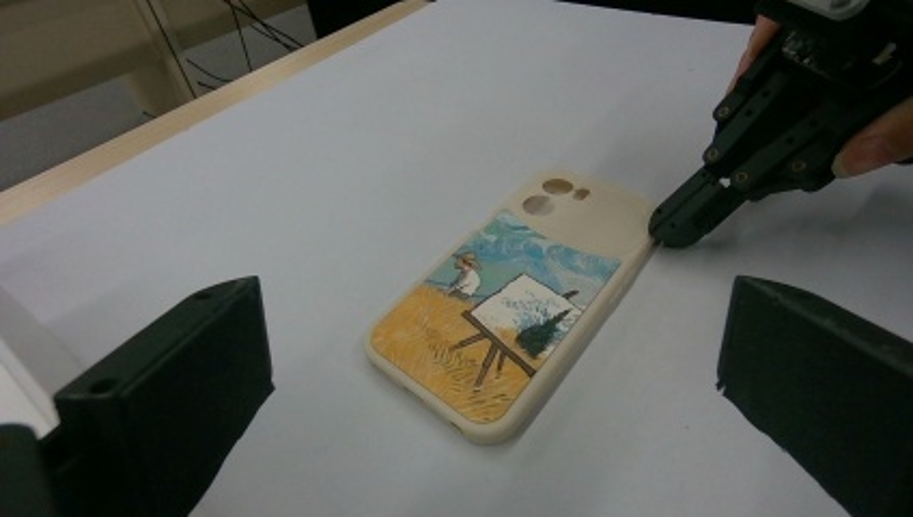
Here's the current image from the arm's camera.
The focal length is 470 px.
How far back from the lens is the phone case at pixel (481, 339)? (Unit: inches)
8.2 inches
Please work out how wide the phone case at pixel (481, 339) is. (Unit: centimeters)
8.2 centimeters
